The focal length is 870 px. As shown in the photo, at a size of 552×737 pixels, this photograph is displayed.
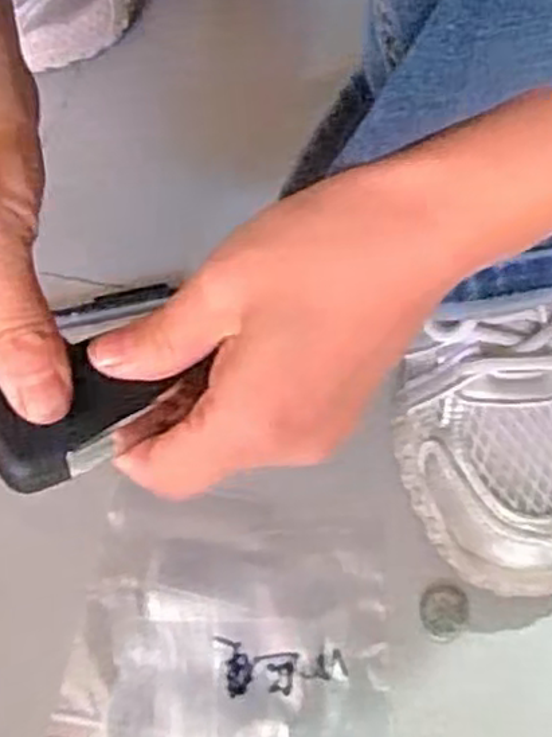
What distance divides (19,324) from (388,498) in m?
0.198

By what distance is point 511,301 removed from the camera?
31.9 centimetres

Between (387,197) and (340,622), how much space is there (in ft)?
0.672

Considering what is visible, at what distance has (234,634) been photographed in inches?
14.42

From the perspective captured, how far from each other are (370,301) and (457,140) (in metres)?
0.048

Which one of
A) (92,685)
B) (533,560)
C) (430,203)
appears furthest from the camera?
(92,685)

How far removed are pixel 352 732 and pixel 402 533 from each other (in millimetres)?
78

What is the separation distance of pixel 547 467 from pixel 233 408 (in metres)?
0.155

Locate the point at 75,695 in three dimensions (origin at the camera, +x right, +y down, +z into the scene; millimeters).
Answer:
(-76, 125, 365)

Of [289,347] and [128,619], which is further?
[128,619]

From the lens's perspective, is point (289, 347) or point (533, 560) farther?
point (533, 560)

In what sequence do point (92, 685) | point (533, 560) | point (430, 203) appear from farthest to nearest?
1. point (92, 685)
2. point (533, 560)
3. point (430, 203)

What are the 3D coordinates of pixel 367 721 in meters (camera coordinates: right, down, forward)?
(0.036, 0.133, 0.350)

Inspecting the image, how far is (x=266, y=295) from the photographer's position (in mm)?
230

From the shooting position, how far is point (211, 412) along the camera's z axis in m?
0.237

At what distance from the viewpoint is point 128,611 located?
37.4 centimetres

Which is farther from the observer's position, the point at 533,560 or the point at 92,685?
the point at 92,685

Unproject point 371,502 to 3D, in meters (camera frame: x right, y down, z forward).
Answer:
(0.042, 0.058, 0.389)

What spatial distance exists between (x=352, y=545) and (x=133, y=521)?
93 millimetres

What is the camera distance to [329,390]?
0.236 meters

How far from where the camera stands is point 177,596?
37.4cm

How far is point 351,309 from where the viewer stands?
230mm

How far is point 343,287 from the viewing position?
22.8cm
